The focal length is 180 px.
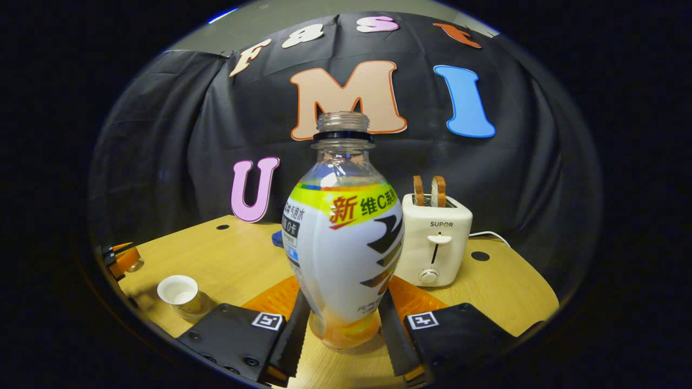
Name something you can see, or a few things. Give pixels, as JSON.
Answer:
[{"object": "teacup", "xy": [178, 292]}, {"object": "uncapped water bottle", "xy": [346, 232]}]

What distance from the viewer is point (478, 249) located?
0.326 metres

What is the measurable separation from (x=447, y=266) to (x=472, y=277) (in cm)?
9.5

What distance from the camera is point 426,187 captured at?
0.469 m

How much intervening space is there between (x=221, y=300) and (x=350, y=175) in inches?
12.17

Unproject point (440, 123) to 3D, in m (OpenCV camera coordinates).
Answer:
(0.281, -0.256, 0.416)

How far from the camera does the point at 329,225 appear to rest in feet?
0.199

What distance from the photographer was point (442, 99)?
1.276 ft

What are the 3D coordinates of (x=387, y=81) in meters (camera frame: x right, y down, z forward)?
(0.130, -0.424, 0.420)

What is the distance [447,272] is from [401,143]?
1.326ft

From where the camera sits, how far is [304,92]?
48.8cm

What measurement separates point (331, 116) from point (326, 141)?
0.58 inches

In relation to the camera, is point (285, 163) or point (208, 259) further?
point (285, 163)

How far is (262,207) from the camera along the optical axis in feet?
1.869

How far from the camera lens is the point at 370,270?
0.066m

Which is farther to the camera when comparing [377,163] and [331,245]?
[377,163]

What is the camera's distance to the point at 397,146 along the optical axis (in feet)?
1.560
